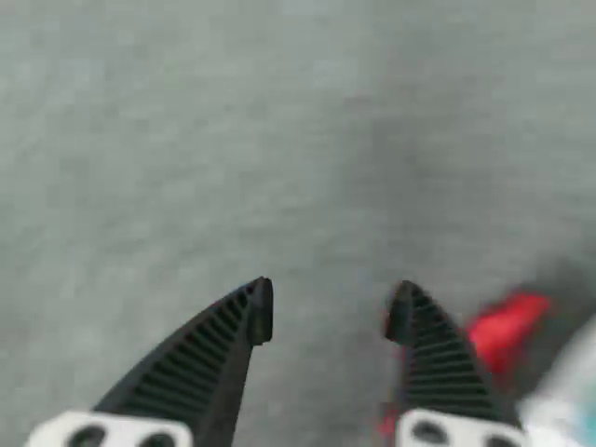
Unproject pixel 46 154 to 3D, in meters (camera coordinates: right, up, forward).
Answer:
(-0.180, 0.048, 0.291)

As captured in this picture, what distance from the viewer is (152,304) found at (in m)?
0.287

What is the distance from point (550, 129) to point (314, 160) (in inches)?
7.62

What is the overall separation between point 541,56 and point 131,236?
0.351 m

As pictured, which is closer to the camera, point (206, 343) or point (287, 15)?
point (206, 343)

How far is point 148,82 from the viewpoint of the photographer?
30.6cm

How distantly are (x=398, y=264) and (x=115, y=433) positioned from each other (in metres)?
0.257

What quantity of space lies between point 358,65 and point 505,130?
12.6 cm

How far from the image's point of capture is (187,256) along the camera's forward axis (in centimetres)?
29.3

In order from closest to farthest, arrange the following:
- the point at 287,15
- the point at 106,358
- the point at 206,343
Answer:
the point at 206,343
the point at 106,358
the point at 287,15

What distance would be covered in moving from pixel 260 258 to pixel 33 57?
21.6 cm

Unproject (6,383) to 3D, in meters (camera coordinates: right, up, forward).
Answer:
(-0.196, -0.104, 0.272)

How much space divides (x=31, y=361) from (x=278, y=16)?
30.0 centimetres

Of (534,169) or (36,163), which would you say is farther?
(534,169)

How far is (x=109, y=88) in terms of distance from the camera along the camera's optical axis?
0.992 feet

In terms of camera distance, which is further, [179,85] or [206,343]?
[179,85]

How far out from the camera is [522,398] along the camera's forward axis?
9.36 inches

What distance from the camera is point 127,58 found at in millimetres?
307

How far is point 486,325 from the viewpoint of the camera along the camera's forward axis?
29.2cm

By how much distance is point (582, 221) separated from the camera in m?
0.329

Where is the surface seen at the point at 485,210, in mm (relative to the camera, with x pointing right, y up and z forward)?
(136, 10, 321)

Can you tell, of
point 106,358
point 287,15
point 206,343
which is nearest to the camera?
point 206,343

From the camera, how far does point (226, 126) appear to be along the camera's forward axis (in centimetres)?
30.8
